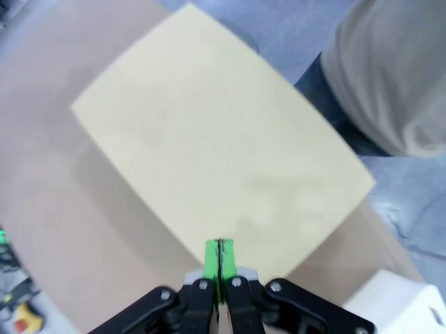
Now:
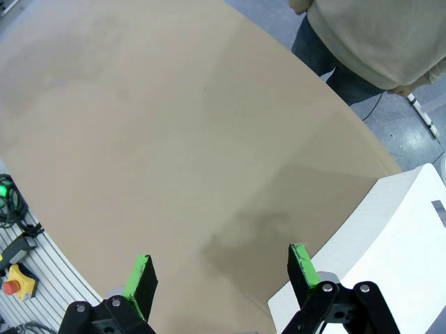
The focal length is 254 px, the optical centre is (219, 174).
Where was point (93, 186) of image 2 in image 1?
[82, 259]
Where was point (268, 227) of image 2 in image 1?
hidden
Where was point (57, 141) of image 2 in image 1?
[46, 207]
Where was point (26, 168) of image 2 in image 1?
[22, 225]
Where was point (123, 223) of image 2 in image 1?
[112, 297]
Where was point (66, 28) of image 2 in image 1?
[46, 74]
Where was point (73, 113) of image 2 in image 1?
[57, 180]
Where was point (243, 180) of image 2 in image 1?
hidden
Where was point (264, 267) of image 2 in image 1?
out of view
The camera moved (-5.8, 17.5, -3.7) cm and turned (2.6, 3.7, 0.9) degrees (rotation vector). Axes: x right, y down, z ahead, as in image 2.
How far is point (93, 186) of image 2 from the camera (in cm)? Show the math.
Match in image 1: (82, 259)
Lens distortion: too large to triangulate
Estimated depth ≈ 46.0 cm
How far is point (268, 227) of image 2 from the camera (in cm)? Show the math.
Match in image 1: hidden, so can't triangulate
Estimated depth ≈ 40.1 cm
